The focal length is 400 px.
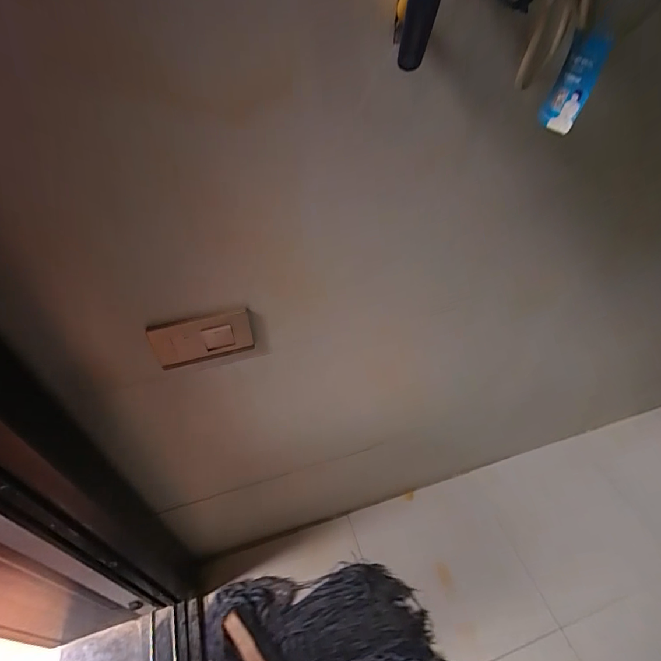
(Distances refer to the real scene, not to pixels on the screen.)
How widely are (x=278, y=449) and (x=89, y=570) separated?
371mm

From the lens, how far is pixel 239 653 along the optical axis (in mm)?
897

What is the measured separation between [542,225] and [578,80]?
35.2cm

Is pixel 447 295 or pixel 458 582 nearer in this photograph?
pixel 447 295

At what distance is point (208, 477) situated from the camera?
0.801 m

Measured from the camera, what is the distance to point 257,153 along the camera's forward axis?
0.356 m

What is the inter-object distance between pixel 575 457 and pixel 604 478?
0.297 feet

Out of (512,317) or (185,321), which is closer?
(185,321)

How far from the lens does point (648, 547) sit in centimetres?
111.1

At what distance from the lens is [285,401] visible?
31.37 inches

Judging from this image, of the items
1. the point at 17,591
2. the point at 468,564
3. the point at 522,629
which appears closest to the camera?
the point at 17,591

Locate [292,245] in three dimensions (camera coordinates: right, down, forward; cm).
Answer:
(-5.3, -11.9, 55.3)

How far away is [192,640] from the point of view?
3.044 feet

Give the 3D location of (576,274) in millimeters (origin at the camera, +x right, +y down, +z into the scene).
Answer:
(427, -98, 693)

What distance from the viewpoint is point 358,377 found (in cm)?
81.4

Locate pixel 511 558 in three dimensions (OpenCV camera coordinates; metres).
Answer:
(0.495, 0.623, 1.104)

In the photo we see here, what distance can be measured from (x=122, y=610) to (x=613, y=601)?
3.869 ft

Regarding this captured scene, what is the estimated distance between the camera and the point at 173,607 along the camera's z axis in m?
0.960

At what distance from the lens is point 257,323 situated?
51.4cm

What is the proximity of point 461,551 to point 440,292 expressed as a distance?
82.3 centimetres

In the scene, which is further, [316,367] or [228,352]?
[316,367]

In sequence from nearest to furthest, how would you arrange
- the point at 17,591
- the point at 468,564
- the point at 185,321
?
1. the point at 185,321
2. the point at 17,591
3. the point at 468,564

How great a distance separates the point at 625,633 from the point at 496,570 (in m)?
0.299
